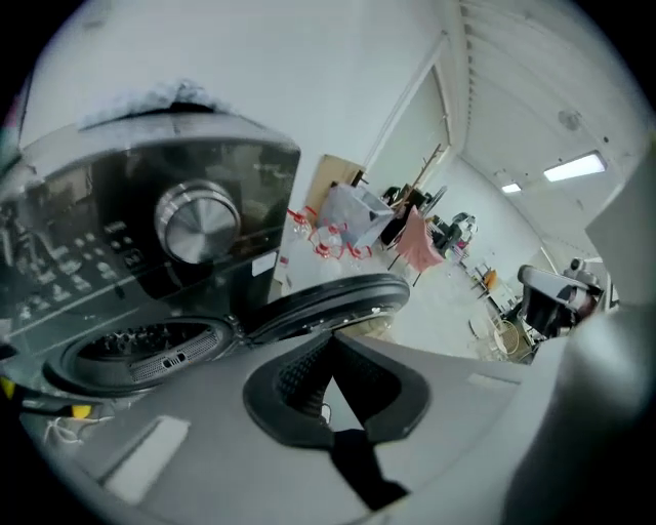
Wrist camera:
the silver knob seen at (198,220) depth (from camera): 0.09 m
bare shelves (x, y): Not in view
measured depth of pixel (374,187): 2.32 m
distance from camera to pixel (443,315): 2.03 m
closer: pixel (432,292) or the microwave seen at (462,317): Not in frame
